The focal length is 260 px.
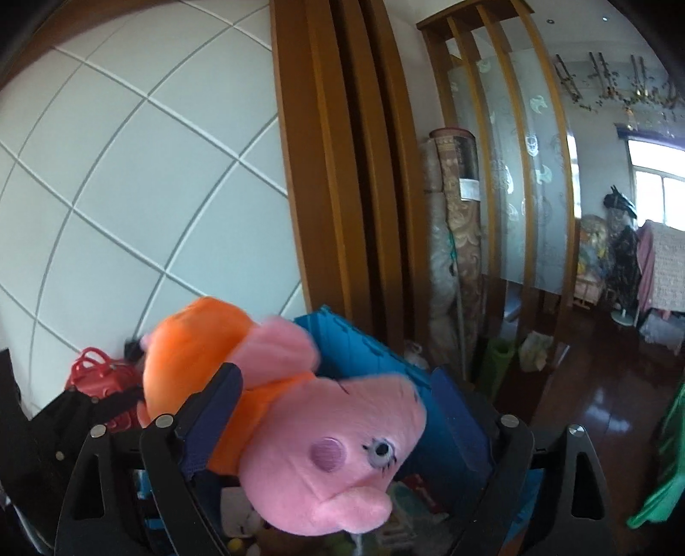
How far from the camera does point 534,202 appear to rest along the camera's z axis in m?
0.89

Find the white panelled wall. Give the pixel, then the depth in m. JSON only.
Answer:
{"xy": [128, 192], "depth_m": 0.575}

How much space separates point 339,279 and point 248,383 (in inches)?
29.39

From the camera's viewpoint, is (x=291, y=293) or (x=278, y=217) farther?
(x=291, y=293)

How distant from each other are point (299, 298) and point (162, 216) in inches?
21.69

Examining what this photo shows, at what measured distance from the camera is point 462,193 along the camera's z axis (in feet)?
3.22

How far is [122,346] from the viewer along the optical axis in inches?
25.93

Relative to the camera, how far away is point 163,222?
659mm

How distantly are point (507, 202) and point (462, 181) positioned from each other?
30.7 centimetres

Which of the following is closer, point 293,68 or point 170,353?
point 170,353

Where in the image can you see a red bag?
[102, 372]

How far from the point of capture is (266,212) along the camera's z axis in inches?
31.91

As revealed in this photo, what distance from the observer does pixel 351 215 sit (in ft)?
2.59

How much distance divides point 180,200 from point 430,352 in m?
1.15

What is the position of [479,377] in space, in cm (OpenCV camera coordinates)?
(73.5, 44.0, 117.5)

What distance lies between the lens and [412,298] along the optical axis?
3.298 feet

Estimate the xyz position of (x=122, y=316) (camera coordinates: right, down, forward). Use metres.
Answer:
(-0.696, 0.078, 0.646)

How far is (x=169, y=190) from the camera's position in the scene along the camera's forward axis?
2.109 ft

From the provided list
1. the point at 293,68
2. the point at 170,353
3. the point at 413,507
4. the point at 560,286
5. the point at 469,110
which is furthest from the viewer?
the point at 469,110

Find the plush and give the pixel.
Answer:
(334, 453)
